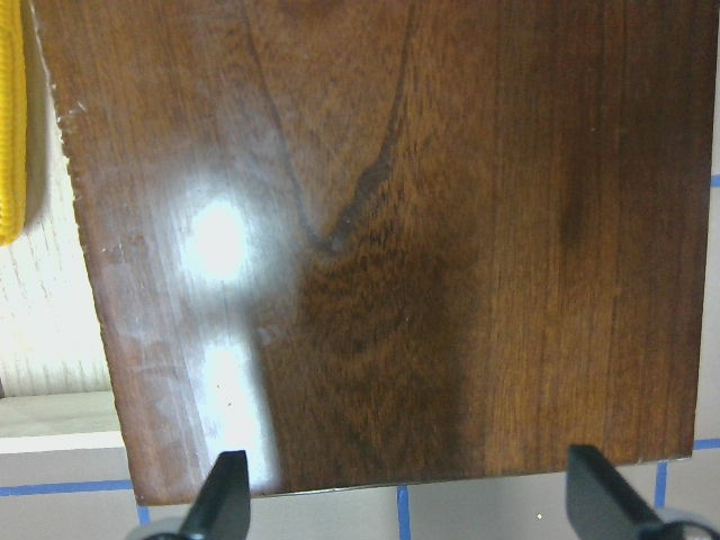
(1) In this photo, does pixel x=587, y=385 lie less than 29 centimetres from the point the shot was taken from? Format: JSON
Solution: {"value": true}
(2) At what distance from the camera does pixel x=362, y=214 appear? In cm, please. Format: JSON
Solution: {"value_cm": 21.2}
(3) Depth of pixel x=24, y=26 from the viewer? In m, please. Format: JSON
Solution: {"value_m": 0.274}
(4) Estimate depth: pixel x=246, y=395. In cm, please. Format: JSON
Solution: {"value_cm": 22.9}
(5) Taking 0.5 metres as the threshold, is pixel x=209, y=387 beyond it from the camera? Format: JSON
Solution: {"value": false}
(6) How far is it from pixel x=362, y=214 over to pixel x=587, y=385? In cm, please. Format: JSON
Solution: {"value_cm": 12.6}
